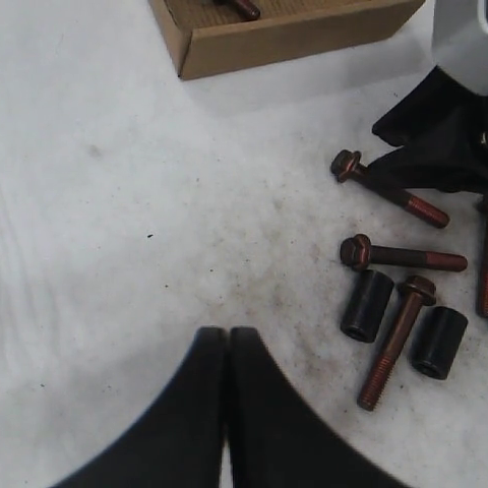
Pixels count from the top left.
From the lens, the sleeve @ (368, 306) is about 25 centimetres away.
